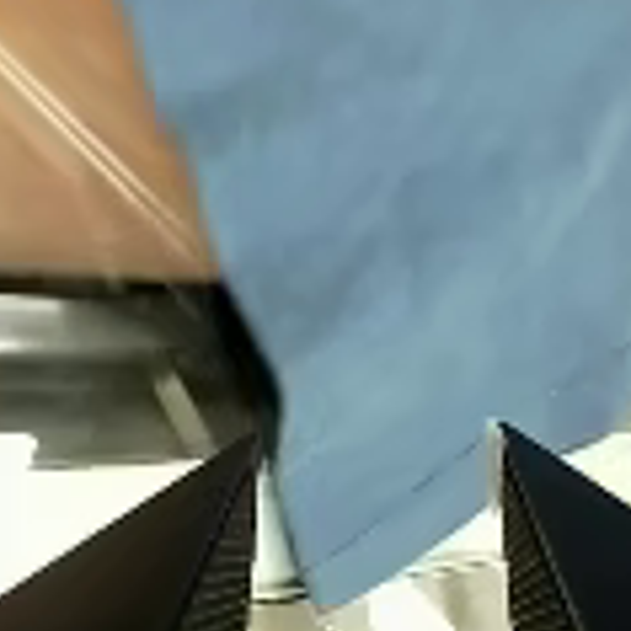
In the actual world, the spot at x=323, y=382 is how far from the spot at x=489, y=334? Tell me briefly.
Around 0.055 m.
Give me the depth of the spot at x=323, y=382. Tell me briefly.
Looks like 0.292 m.
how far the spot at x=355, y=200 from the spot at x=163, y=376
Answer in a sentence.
It comes to 0.057 m.
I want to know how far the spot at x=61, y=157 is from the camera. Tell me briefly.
Around 0.239 m.
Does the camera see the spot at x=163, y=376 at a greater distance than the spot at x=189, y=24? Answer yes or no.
Yes.
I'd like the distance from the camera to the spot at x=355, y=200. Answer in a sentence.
It's 0.283 m away.
